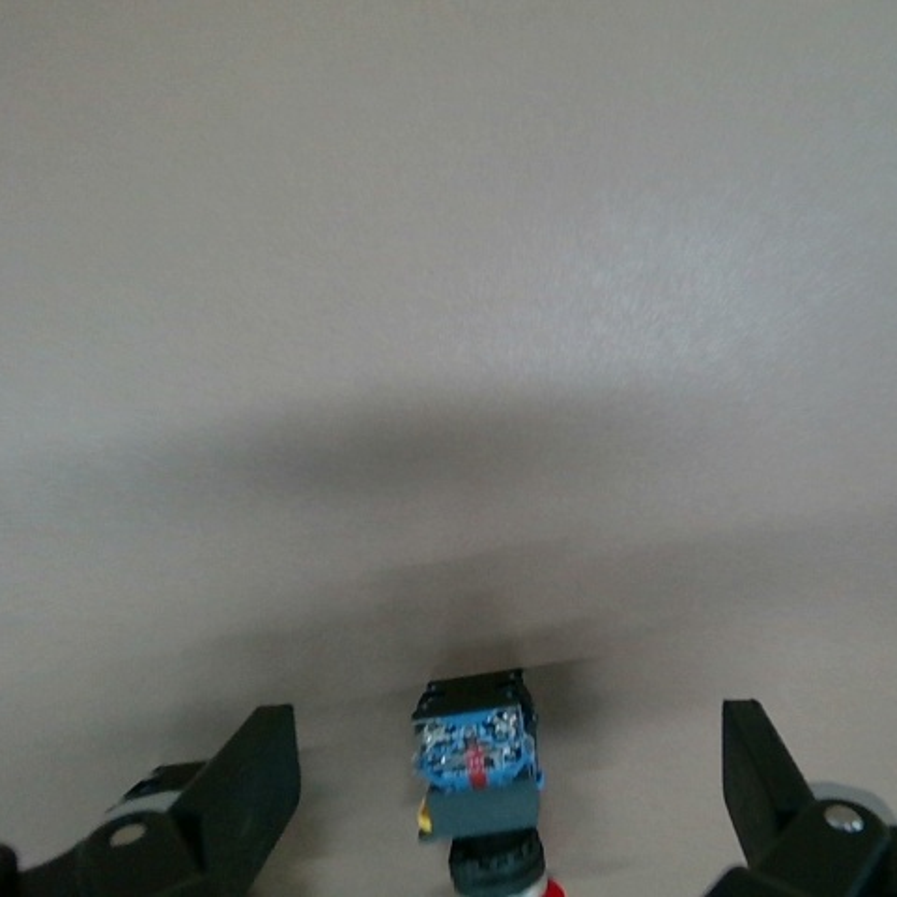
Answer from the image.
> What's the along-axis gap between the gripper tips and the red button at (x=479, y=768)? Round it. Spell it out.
Two inches
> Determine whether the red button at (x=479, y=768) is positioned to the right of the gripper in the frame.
No
